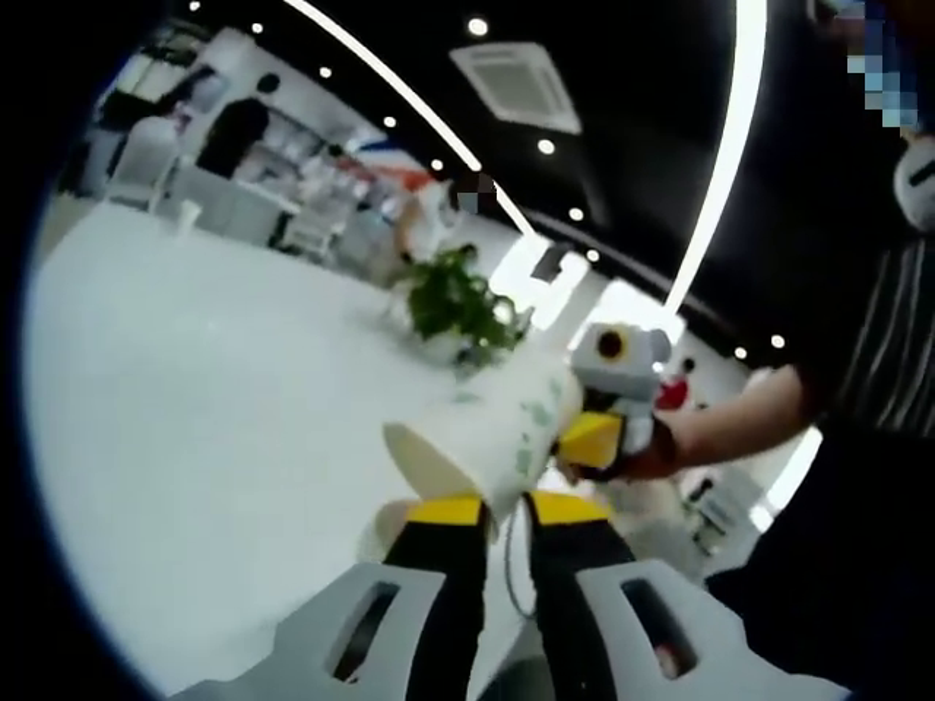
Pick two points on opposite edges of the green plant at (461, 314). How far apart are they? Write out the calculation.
Actual size: about 35.8 cm
Opposite edges: (411, 265), (498, 350)
Size in the image = sqrt((498 - 411)^2 + (350 - 265)^2) = 122 px
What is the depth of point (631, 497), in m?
2.854
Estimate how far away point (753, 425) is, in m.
0.275
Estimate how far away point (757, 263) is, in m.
2.337
